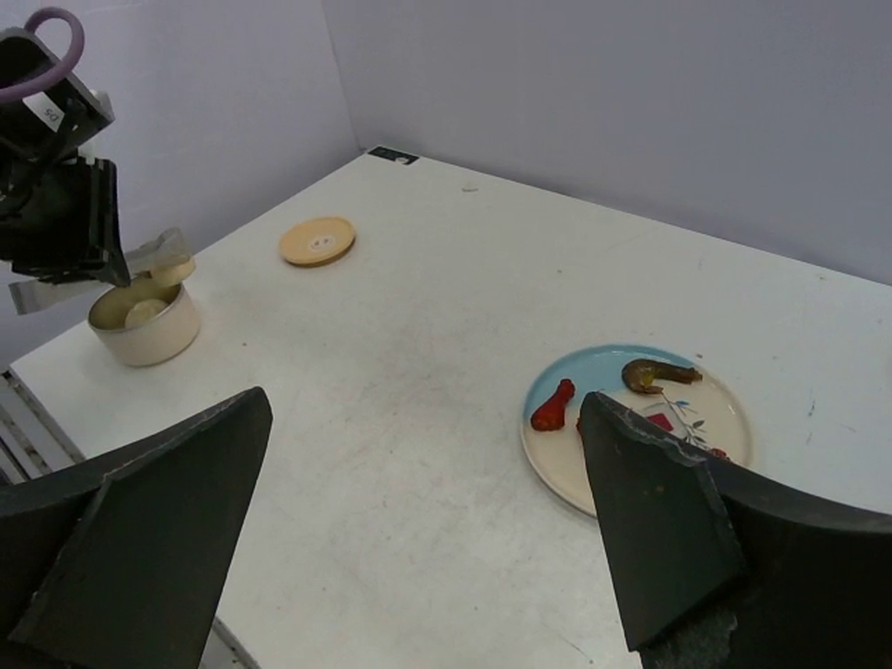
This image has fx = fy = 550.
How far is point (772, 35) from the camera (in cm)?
55.8
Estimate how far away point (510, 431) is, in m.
0.54
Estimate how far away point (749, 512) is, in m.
0.07
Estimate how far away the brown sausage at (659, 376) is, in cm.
53.6
